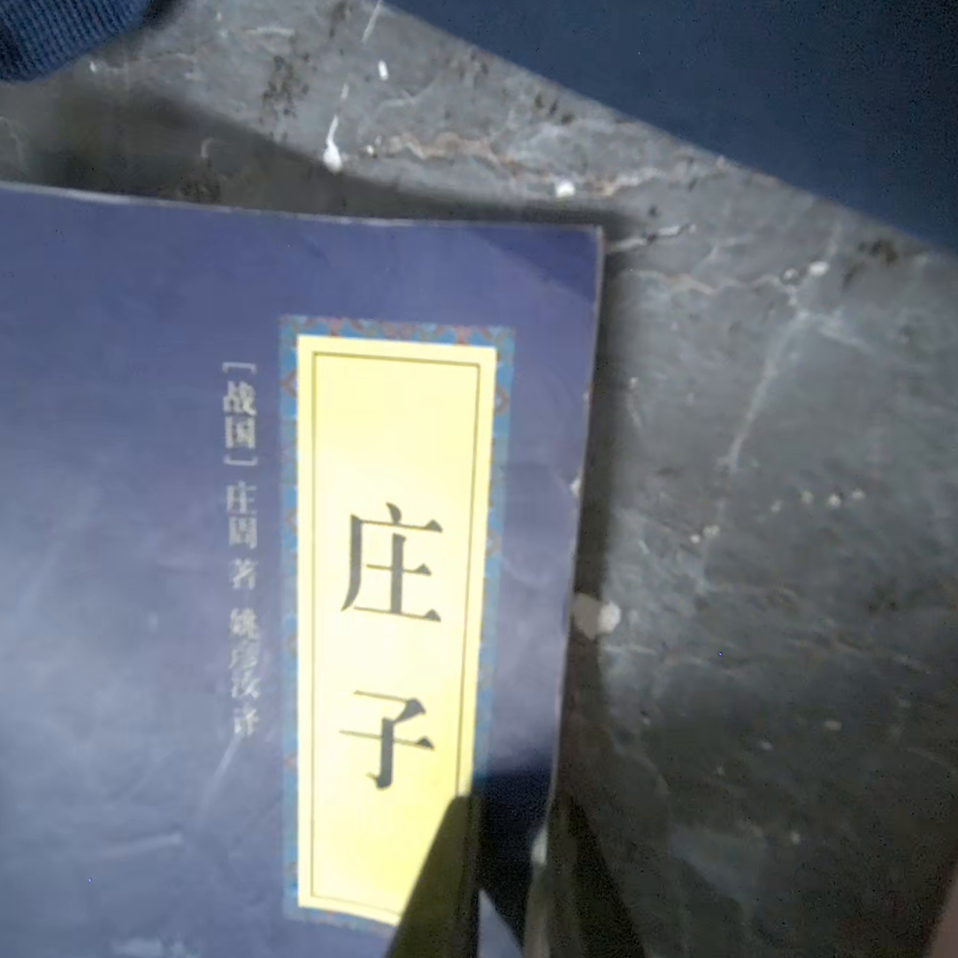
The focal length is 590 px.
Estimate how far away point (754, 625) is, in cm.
8.5
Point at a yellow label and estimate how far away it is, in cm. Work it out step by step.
Position in the image: (397, 403)
Edges: (368, 917), (397, 341)
Size in the image = sqrt((397 - 368)^2 + (917 - 341)^2) = 577 px
True size ≈ 8.7 cm
Distance from the camera = focal length * true size / size in the image = 590 * 8.7 / 577 = 8.9 cm
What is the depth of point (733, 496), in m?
0.09
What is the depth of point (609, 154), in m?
0.09
